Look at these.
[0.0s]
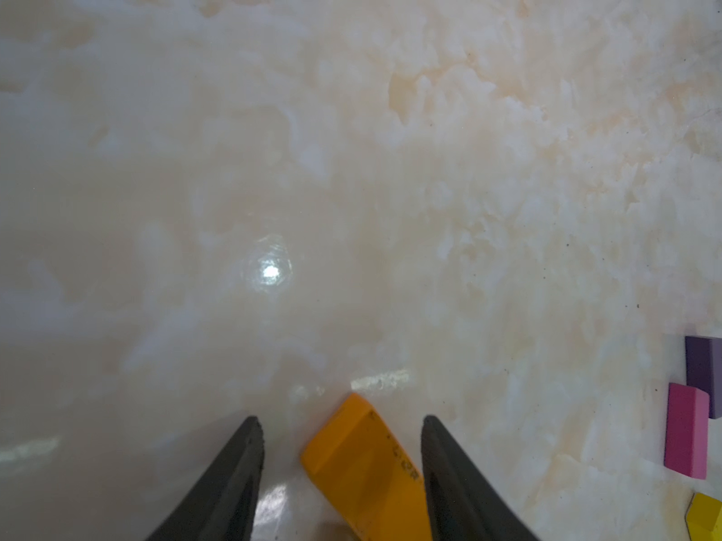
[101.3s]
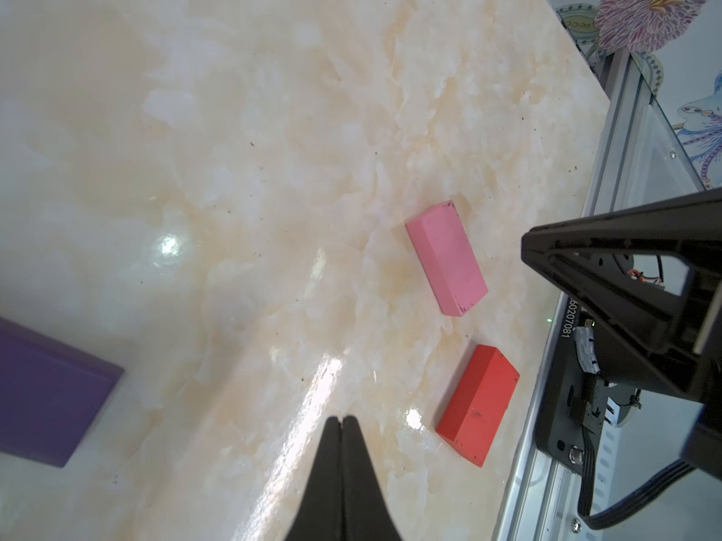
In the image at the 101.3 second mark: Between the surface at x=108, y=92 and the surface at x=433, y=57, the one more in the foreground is the surface at x=108, y=92.
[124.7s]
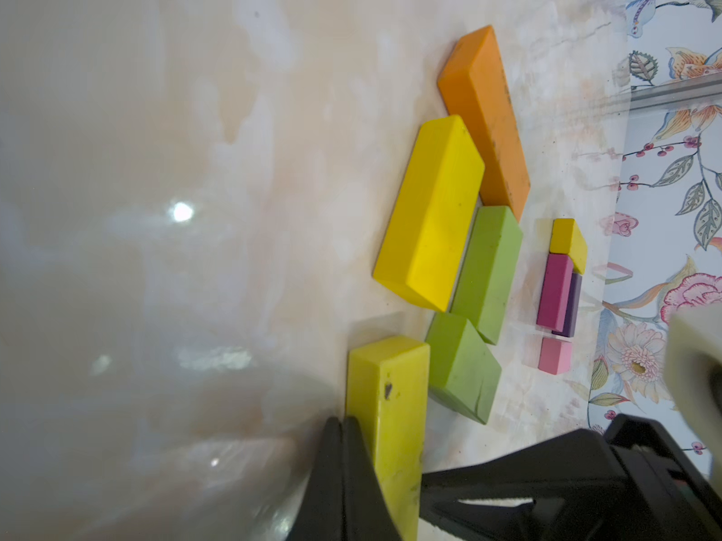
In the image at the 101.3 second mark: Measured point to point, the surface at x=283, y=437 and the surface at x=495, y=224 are 18.8 cm apart.
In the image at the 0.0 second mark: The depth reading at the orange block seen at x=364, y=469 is 10.0 cm.
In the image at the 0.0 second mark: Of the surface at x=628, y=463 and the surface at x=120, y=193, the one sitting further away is the surface at x=628, y=463.
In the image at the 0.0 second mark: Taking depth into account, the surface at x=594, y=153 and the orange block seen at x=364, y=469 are 23.5 cm apart.
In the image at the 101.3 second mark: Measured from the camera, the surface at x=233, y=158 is 13.6 cm away.
